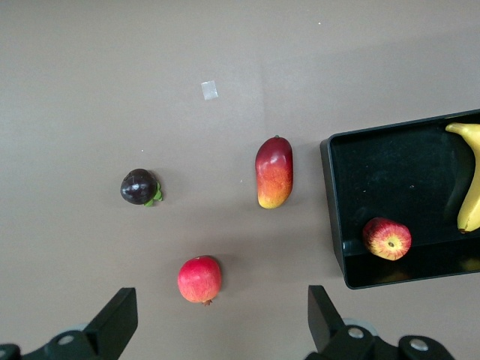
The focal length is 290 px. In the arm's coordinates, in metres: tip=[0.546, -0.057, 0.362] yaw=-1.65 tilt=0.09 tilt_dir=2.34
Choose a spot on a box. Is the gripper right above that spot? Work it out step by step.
Box: pixel (335, 202)
Going straight down, the gripper lands at: (249, 185)
Offset right in the image: about 0.135 m
Offset up in the image: about -0.014 m
Image right, in the arm's axes = (cos(yaw), sin(yaw)) = (cos(-1.65), sin(-1.65)) = (-0.079, -0.997)
Image up, in the arm's axes = (-sin(yaw), cos(yaw)) = (0.997, -0.079)
Move = offset right * image right + offset up * image up = 0.135 * (-0.079, -0.997) + (-0.014) * (0.997, -0.079) = (-0.025, -0.133) m
Goal = tip + move = (0.546, -0.057) + (-0.025, -0.133) = (0.521, -0.190) m
Distance to move = sqrt((-0.025)^2 + (-0.133)^2) = 0.135 m
Lined up (within 0.02 m)? 0.135 >= 0.02, so no
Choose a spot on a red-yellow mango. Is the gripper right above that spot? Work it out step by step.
Red-yellow mango: pixel (273, 172)
Going straight down, the gripper lands at: (249, 185)
Offset right in the image: about 0.042 m
Offset up in the image: about 0.029 m
Image right, in the arm's axes = (cos(yaw), sin(yaw)) = (cos(-1.65), sin(-1.65)) = (-0.079, -0.997)
Image up, in the arm's axes = (-sin(yaw), cos(yaw)) = (0.997, -0.079)
Move = offset right * image right + offset up * image up = 0.042 * (-0.079, -0.997) + 0.029 * (0.997, -0.079) = (0.026, -0.044) m
Goal = tip + move = (0.546, -0.057) + (0.026, -0.044) = (0.572, -0.101) m
Distance to move = sqrt(0.026^2 + (-0.044)^2) = 0.051 m
Lined up (within 0.02 m)? 0.051 >= 0.02, so no
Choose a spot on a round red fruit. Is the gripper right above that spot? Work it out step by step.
Round red fruit: pixel (199, 279)
Going straight down, the gripper lands at: (249, 185)
Offset right in the image: about -0.083 m
Offset up in the image: about -0.149 m
Image right, in the arm's axes = (cos(yaw), sin(yaw)) = (cos(-1.65), sin(-1.65)) = (-0.079, -0.997)
Image up, in the arm's axes = (-sin(yaw), cos(yaw)) = (0.997, -0.079)
Move = offset right * image right + offset up * image up = -0.083 * (-0.079, -0.997) + (-0.149) * (0.997, -0.079) = (-0.142, 0.095) m
Goal = tip + move = (0.546, -0.057) + (-0.142, 0.095) = (0.404, 0.038) m
Distance to move = sqrt((-0.142)^2 + 0.095^2) = 0.171 m
Lined up (within 0.02 m)? 0.171 >= 0.02, so no
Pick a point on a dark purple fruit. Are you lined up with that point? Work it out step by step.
Dark purple fruit: pixel (139, 187)
Going straight down, the gripper lands at: (249, 185)
Offset right in the image: about -0.179 m
Offset up in the image: about 0.009 m
Image right, in the arm's axes = (cos(yaw), sin(yaw)) = (cos(-1.65), sin(-1.65)) = (-0.079, -0.997)
Image up, in the arm's axes = (-sin(yaw), cos(yaw)) = (0.997, -0.079)
Move = offset right * image right + offset up * image up = -0.179 * (-0.079, -0.997) + 0.009 * (0.997, -0.079) = (0.023, 0.178) m
Goal = tip + move = (0.546, -0.057) + (0.023, 0.178) = (0.569, 0.121) m
Distance to move = sqrt(0.023^2 + 0.178^2) = 0.179 m
Lined up (within 0.02 m)? 0.179 >= 0.02, so no
